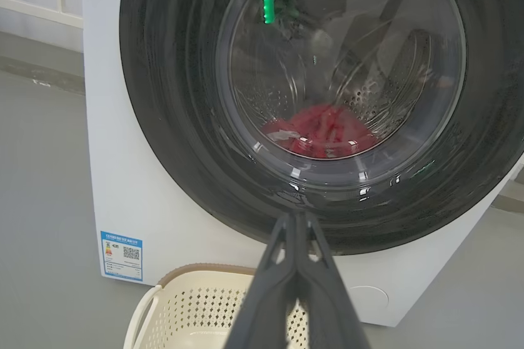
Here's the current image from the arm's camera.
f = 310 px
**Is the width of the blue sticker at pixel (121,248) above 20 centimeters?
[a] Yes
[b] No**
b

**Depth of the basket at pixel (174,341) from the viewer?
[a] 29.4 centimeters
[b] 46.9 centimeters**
b

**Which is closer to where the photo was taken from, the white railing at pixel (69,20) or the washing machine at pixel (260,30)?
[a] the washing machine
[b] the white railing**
a

